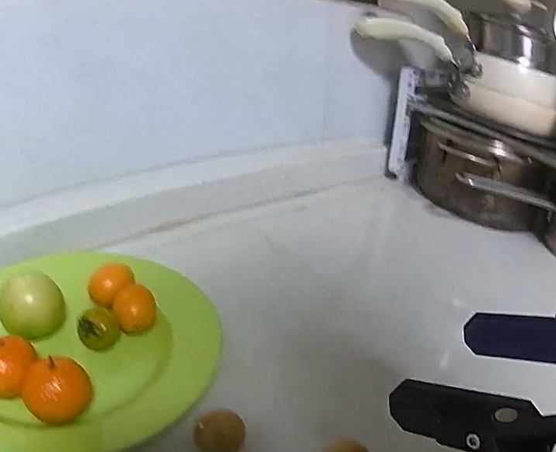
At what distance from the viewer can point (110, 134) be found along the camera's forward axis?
0.42 metres

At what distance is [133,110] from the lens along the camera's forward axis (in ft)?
1.43

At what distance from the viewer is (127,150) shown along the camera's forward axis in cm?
44.5

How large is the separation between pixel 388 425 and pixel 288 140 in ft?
1.26

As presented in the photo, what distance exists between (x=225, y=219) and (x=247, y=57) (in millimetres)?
181

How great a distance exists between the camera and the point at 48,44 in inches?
13.94

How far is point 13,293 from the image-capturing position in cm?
29.0

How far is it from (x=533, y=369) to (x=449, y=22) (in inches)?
16.81

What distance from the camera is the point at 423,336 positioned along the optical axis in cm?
37.8

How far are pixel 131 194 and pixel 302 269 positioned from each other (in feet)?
0.59

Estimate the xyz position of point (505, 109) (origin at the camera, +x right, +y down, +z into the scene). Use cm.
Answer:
(30.1, -16.3, 56.4)

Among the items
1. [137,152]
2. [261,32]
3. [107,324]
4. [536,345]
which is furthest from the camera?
[261,32]

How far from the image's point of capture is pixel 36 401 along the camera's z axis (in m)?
0.23

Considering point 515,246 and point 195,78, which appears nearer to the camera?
point 195,78

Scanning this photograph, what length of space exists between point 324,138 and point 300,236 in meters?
0.18

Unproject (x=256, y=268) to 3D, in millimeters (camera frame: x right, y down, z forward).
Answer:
(-20, 38, 437)

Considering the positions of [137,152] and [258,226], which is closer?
[137,152]

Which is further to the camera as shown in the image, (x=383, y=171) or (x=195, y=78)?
(x=383, y=171)

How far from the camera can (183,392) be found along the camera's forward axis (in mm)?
265

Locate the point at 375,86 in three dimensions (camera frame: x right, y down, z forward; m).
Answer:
(0.146, -0.202, 0.662)

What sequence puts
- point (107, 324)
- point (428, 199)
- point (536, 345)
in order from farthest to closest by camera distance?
1. point (428, 199)
2. point (107, 324)
3. point (536, 345)

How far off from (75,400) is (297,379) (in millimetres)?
149

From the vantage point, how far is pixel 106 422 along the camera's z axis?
0.24m
